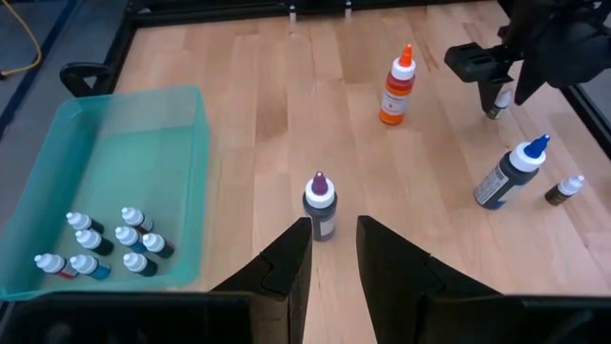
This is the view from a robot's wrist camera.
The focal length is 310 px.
<question>If you cut the picture in two and binned the half with the blue-capped bottle seen at [522, 161], which half, left or right, did you bin?</question>
<answer>right</answer>
<question>Picture this frame reflected across its vertical center line. On which side of the purple-capped bottle seen at [319, 194], left or right, does the small white-capped bottle seen at [135, 218] land?</question>
<answer>right</answer>
<question>Rotate the picture so its right edge becomes the top. Is the purple-capped bottle seen at [319, 194] now above or below the small white-capped bottle seen at [135, 218]?</question>
<answer>above</answer>
<question>Which image half, right or left, should the arm drop a lid in so it shares a side with the blue-capped bottle seen at [522, 161]?</question>
<answer>right</answer>
<question>If the photo were rotated 90 degrees clockwise, which would be further left: the small white-capped bottle seen at [135, 218] or the blue-capped bottle seen at [522, 161]?</question>
<answer>the small white-capped bottle</answer>
